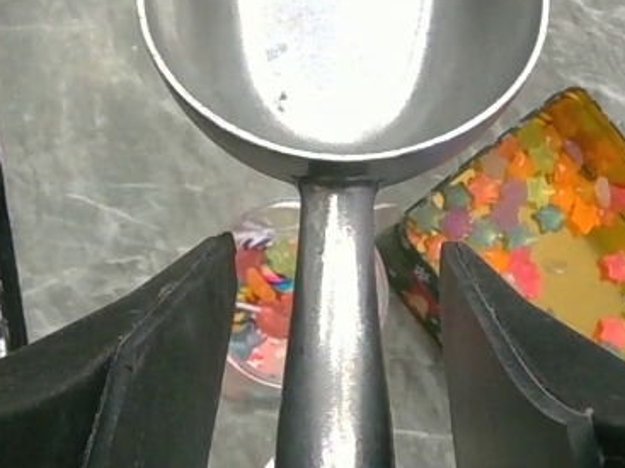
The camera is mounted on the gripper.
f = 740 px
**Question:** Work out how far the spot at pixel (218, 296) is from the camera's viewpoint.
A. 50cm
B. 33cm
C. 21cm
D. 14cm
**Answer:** D

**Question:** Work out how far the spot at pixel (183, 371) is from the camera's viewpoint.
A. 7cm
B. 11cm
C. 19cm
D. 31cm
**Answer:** B

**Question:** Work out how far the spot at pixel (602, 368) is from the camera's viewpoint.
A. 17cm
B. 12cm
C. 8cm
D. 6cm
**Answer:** C

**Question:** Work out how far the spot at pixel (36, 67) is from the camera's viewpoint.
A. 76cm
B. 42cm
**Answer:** B

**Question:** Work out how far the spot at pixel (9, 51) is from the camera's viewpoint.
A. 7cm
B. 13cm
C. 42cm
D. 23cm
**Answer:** C

